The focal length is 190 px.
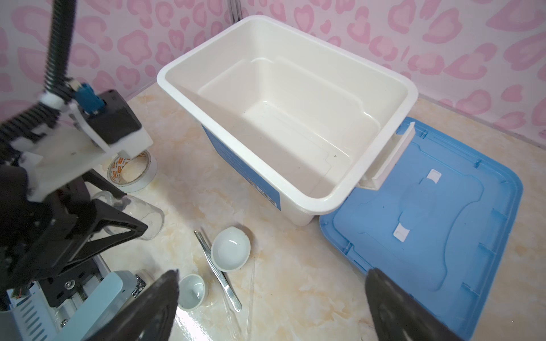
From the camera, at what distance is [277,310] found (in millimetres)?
293

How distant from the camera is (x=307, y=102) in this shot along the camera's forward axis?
0.40m

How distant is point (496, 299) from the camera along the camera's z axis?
284 mm

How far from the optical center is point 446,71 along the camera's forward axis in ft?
1.48

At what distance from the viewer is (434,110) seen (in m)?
0.46

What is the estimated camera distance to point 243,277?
316 millimetres

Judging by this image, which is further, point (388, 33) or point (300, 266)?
point (388, 33)

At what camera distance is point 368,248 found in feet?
1.05

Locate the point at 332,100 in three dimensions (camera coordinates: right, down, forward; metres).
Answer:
(0.113, -0.123, 0.355)

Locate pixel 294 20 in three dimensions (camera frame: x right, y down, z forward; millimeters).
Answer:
(74, -449, 610)

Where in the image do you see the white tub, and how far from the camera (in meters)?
(325, 50), 0.309 meters

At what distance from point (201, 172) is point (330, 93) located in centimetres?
29.8

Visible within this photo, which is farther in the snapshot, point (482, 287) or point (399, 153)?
point (482, 287)

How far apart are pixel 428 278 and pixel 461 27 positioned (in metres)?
0.46

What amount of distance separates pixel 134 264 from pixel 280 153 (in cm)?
33.2

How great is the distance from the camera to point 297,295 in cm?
30.0

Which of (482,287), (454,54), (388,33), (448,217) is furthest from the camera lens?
(388,33)

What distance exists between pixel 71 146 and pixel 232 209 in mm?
251
